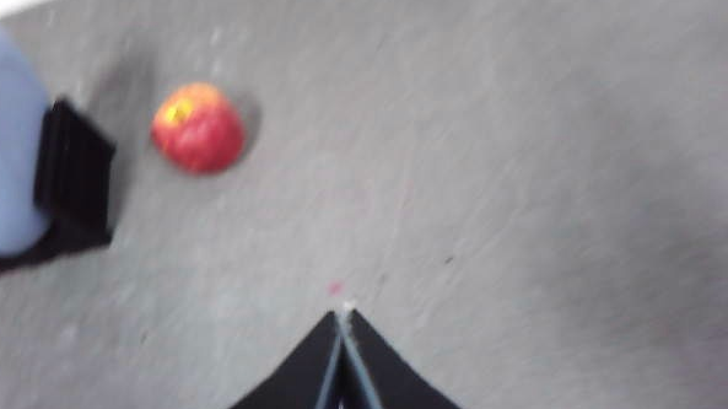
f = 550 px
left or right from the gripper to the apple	left
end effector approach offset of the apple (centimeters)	33.7
